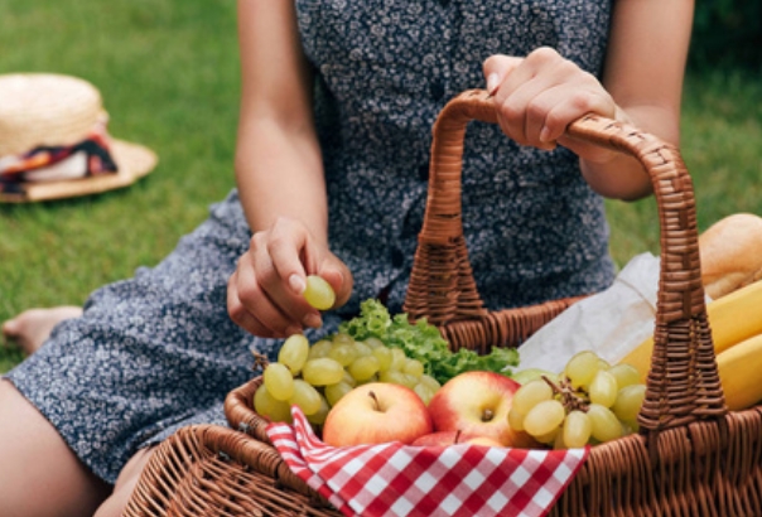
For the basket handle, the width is 0.8 feet.
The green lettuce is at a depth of 4.5 feet.
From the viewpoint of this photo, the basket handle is 3.9 feet away.
